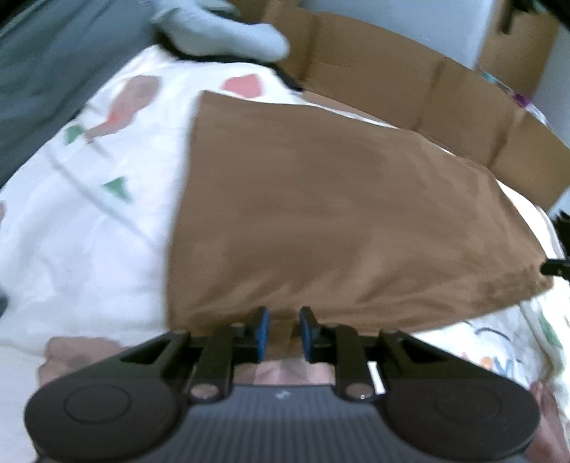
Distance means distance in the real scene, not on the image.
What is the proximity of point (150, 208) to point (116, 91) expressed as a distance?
27.3cm

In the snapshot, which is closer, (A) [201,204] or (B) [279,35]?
(A) [201,204]

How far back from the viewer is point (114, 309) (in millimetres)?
153

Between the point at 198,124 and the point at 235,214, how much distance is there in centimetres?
14.1

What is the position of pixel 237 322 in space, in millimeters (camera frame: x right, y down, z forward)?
(-29, 50, 160)

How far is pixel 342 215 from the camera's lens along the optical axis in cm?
24.3

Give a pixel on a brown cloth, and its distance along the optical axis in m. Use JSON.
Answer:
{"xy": [338, 221], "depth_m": 0.238}

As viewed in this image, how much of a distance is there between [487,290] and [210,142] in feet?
1.155

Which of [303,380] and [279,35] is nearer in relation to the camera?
[303,380]

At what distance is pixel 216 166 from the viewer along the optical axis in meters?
0.243

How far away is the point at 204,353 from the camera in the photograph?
7.6 cm

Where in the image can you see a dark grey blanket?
(53,71)

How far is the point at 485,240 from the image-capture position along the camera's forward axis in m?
0.268

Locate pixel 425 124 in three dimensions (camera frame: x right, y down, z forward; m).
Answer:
(0.336, -0.282, 0.499)

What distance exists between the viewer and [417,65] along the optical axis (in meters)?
0.414

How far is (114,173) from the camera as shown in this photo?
225 millimetres

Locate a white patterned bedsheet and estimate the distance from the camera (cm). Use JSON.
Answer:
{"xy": [89, 228], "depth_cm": 18.3}

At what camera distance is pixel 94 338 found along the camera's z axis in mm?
137

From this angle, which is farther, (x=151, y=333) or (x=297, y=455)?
(x=151, y=333)

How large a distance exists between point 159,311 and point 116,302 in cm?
3.6
